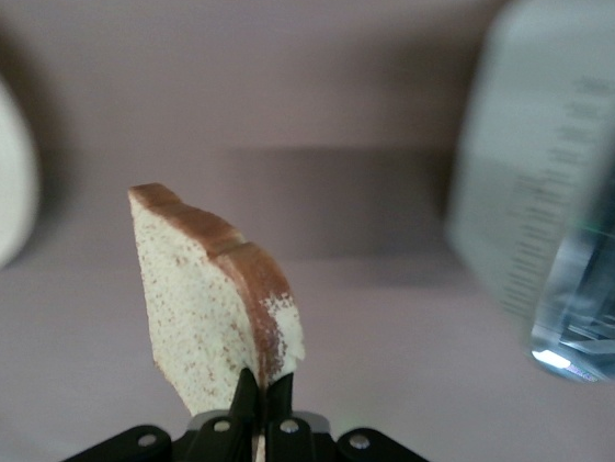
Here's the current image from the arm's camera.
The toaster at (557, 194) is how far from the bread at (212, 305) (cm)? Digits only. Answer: 21.8
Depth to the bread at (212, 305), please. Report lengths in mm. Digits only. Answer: 155
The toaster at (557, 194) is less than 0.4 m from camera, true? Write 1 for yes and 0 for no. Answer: 1
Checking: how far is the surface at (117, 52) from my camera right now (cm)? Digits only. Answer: 33.0
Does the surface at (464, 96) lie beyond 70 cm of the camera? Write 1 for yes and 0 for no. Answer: 0
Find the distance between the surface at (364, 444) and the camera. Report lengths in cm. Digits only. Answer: 10.5
